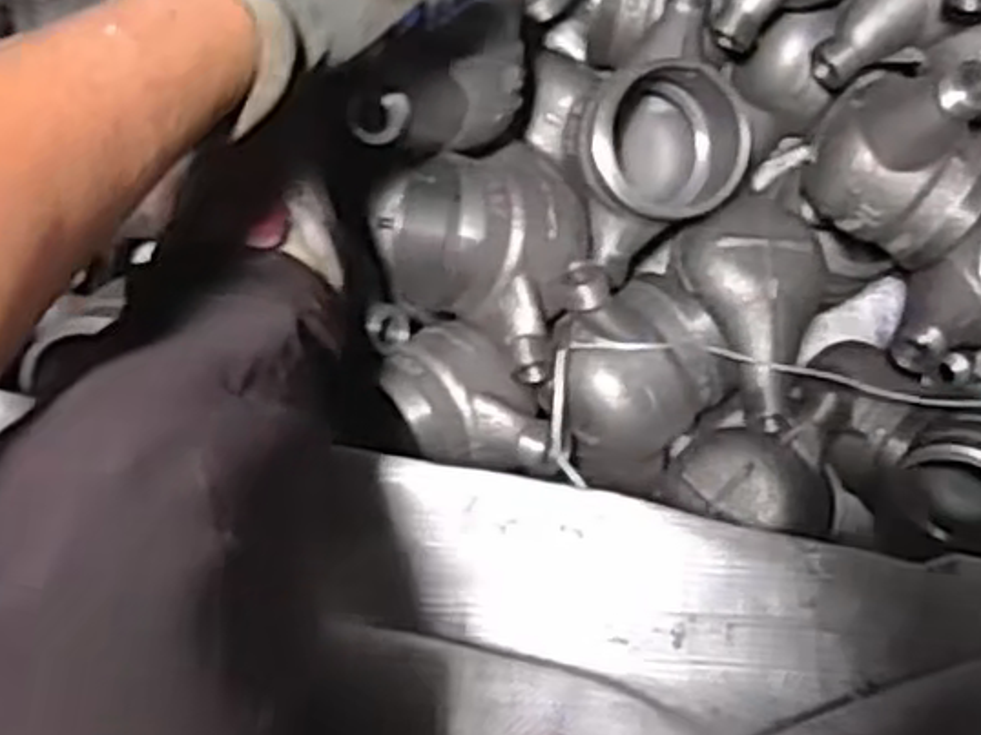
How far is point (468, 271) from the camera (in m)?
0.58
